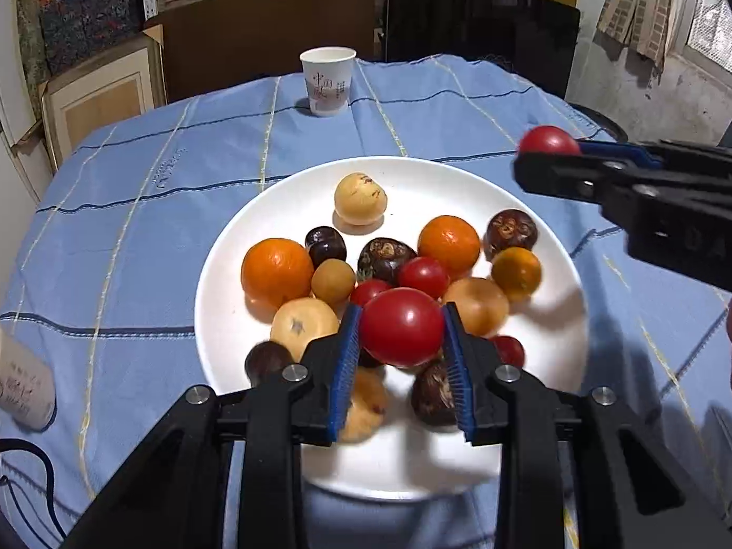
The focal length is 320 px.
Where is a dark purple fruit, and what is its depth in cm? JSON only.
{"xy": [268, 357], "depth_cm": 13.1}
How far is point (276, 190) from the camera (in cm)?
24.2
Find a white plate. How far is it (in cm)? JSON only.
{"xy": [405, 461], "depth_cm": 13.8}
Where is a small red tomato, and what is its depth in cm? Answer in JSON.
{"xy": [403, 324], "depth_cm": 10.2}
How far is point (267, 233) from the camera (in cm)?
23.0
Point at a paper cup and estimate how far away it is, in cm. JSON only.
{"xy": [326, 68], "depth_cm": 35.3}
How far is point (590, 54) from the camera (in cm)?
127.5
